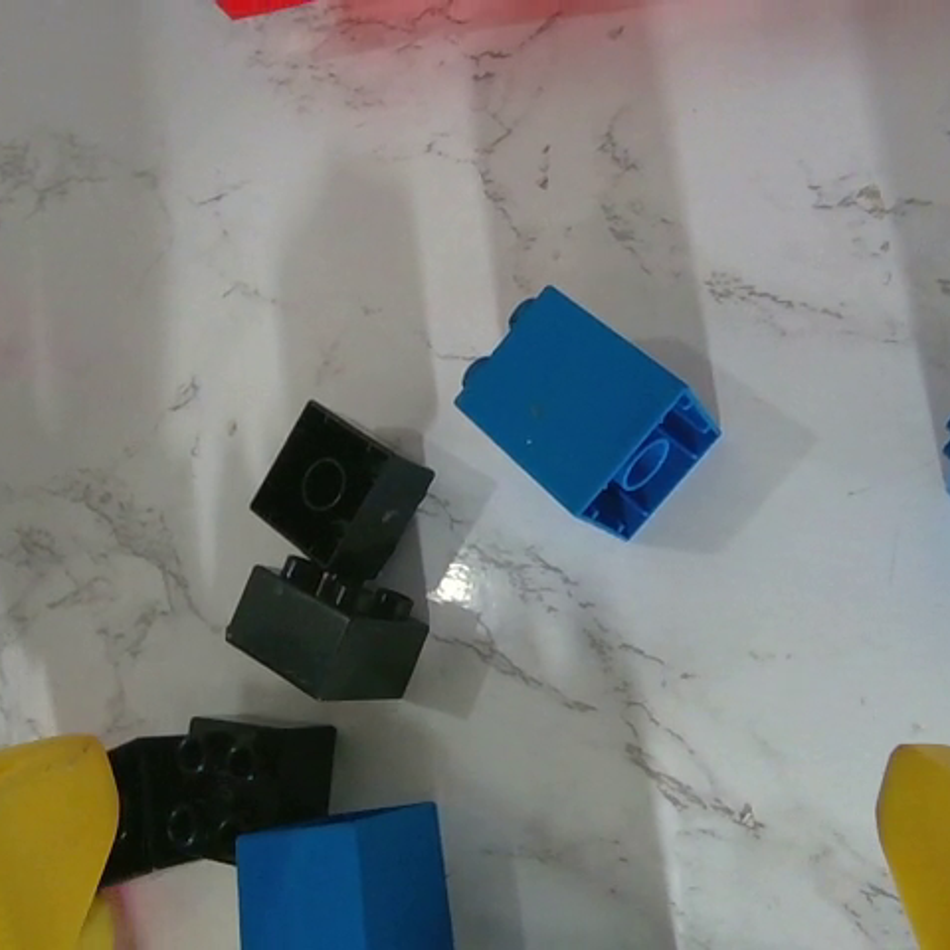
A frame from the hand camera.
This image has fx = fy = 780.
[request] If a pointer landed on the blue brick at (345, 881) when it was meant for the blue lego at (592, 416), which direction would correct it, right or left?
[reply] right
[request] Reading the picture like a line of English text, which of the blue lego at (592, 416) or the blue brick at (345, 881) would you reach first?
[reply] the blue brick
